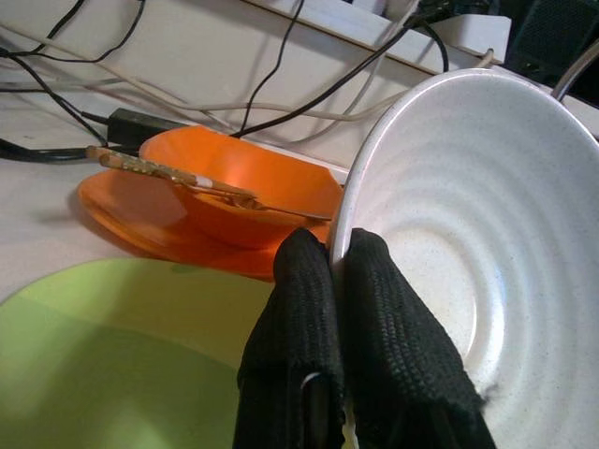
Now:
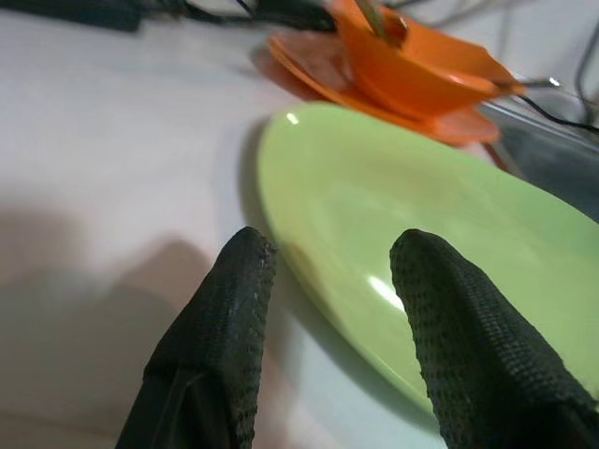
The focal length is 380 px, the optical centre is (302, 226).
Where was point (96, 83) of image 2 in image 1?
out of view
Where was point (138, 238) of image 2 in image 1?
out of view
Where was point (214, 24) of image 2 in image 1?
[38, 165]
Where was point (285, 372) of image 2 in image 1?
out of view
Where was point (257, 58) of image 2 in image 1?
[75, 200]
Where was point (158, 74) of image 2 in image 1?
out of view
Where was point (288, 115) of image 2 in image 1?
[51, 281]
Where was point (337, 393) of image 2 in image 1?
out of view
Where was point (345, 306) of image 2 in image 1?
out of view
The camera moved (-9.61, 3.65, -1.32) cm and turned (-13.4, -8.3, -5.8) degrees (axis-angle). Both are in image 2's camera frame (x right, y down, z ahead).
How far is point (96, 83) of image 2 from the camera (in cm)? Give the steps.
In image 1: out of view, so can't triangulate
Depth by eye ~ 22.4 cm
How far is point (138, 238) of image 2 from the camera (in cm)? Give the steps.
In image 1: out of view, so can't triangulate
Depth by eye ~ 14.7 cm
